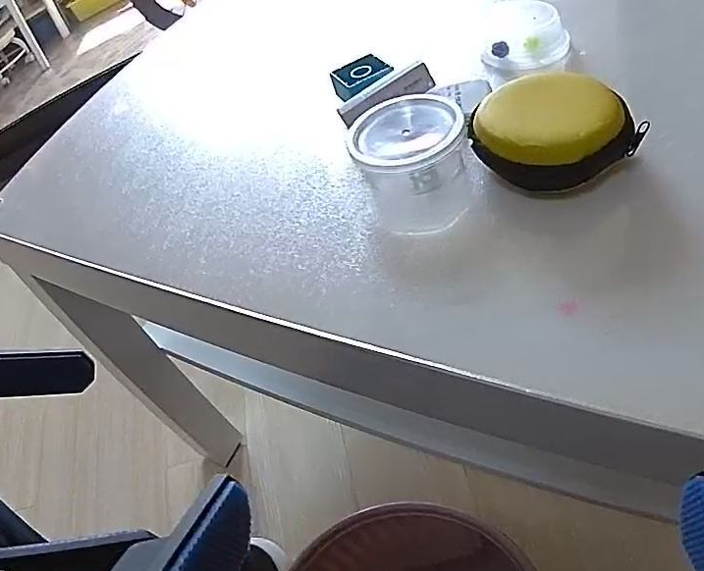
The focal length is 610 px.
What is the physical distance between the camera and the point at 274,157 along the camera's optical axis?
362mm

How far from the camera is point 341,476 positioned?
2.338 feet

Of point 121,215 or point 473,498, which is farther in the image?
point 473,498

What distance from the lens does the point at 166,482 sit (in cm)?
78.6

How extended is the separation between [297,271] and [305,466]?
1.651 ft

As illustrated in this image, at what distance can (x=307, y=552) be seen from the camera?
0.43 meters

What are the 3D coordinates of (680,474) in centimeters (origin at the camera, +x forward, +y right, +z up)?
(19.7, 12.3, -7.2)

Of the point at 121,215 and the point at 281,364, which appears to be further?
the point at 121,215

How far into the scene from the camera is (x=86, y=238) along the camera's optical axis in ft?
1.23

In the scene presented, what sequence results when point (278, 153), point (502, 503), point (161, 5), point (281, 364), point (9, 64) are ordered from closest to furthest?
point (281, 364)
point (278, 153)
point (502, 503)
point (161, 5)
point (9, 64)

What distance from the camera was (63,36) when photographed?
8.188 ft

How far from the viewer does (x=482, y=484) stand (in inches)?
25.49

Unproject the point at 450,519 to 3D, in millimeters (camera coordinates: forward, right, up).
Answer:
(428, 70, -176)

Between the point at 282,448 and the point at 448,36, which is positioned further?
the point at 282,448

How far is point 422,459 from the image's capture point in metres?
0.69

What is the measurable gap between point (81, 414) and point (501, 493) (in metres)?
0.68

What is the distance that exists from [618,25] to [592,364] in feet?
0.90

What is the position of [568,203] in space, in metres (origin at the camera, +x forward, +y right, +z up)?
(0.265, 0.098, 0.039)

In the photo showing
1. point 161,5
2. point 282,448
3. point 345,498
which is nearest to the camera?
point 345,498

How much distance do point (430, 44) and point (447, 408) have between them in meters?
0.27

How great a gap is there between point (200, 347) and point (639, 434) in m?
0.50

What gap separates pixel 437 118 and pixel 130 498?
2.360ft

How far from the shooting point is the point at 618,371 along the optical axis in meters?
0.20
